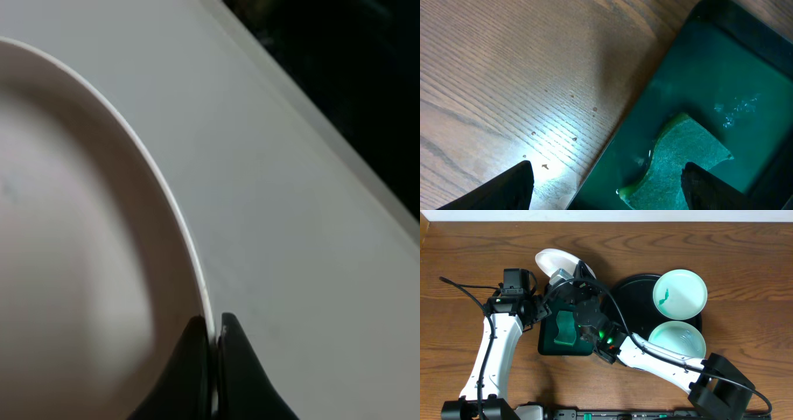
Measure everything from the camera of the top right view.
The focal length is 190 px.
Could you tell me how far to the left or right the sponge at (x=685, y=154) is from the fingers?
8 cm right
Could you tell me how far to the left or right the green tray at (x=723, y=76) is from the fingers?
13 cm right
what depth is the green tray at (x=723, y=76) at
22 cm
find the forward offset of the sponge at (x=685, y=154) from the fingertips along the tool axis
8 cm
